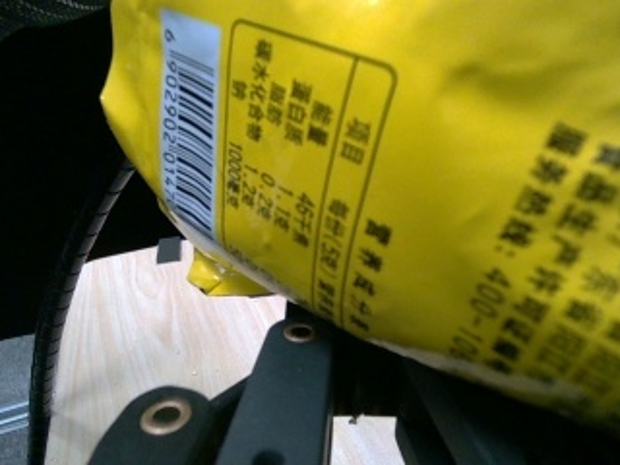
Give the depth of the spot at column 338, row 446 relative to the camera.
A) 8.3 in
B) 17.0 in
A
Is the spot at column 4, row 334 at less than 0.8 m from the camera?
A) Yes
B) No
B
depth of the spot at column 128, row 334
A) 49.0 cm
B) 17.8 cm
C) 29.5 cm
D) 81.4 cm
C
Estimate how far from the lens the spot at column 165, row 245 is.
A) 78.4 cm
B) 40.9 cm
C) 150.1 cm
B
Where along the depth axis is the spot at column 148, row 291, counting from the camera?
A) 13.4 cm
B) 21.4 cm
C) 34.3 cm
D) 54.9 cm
C
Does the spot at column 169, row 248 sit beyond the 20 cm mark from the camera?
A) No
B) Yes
B
